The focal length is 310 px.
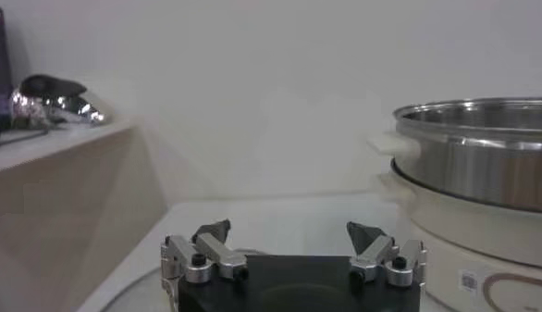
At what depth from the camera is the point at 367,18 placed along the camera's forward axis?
2.054 ft

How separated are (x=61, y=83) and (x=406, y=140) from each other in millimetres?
692

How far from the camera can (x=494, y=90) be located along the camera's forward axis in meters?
0.638

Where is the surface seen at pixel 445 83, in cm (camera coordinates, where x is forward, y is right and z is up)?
(64.7, 38.0, 15.7)

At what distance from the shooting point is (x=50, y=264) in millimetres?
855

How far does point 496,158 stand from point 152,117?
2.209 feet

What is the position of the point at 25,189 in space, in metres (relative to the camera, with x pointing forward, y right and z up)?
(0.802, -0.639, -0.086)

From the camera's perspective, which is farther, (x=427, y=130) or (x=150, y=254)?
(x=150, y=254)

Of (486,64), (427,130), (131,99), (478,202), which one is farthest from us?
(131,99)

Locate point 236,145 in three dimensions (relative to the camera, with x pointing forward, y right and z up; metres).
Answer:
(0.725, -0.082, 0.024)

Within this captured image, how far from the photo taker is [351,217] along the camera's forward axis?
607 mm

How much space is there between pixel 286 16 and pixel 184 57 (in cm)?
24.2

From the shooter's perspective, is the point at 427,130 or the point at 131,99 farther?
the point at 131,99

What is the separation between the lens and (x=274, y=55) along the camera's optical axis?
26.12 inches

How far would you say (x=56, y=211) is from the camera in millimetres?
810

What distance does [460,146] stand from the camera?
0.966ft

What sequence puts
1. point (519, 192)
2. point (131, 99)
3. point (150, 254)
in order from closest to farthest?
point (519, 192), point (150, 254), point (131, 99)

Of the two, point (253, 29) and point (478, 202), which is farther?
point (253, 29)

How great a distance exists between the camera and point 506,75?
627 millimetres

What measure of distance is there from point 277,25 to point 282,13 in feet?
0.084

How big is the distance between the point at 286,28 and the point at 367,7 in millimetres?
173

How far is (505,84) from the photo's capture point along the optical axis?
24.90 inches

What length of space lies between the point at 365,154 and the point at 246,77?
327mm
